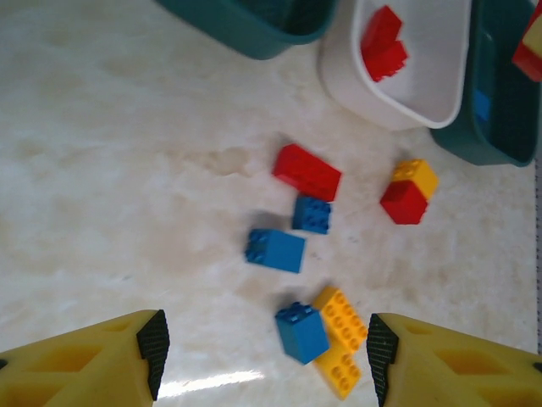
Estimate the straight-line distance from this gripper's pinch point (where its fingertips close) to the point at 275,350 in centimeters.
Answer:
23.8

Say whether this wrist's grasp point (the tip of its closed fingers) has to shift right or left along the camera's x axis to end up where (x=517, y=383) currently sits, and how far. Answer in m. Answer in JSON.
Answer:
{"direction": "right", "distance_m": 0.043}

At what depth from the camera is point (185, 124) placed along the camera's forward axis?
0.914 ft

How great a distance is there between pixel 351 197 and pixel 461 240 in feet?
0.702

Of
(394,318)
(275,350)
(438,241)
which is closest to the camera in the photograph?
(394,318)

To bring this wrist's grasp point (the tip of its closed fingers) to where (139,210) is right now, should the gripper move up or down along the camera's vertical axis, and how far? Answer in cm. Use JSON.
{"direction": "up", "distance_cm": 3.1}

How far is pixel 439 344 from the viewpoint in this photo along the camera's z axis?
71 millimetres

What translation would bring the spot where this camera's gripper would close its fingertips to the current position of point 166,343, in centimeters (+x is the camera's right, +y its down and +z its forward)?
(-2.9, 0.5, 0.0)

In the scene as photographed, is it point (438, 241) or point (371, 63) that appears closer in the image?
point (371, 63)

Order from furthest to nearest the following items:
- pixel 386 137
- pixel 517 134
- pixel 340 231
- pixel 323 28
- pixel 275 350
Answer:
pixel 517 134 → pixel 386 137 → pixel 340 231 → pixel 275 350 → pixel 323 28

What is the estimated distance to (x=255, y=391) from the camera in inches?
11.70

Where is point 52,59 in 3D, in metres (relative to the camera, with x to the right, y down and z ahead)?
(-0.150, -0.104, 0.233)

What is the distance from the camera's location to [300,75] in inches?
13.38

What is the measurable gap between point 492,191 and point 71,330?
22.70 inches

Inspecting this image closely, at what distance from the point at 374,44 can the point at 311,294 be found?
27.8 centimetres

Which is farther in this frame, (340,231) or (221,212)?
(340,231)

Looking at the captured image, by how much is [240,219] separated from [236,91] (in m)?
0.117

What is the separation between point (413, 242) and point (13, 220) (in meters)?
0.405

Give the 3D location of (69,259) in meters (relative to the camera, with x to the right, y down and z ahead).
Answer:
(-0.138, 0.038, 0.232)

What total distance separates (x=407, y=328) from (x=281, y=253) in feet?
0.670

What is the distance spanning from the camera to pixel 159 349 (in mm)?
88

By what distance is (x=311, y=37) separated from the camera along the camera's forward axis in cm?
26.5

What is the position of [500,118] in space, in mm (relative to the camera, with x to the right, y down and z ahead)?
(356, -133, 498)

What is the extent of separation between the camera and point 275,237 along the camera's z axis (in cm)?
28.0

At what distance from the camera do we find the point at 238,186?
30.0 centimetres

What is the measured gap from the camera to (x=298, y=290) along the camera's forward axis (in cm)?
32.6

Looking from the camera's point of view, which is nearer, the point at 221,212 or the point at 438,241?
the point at 221,212
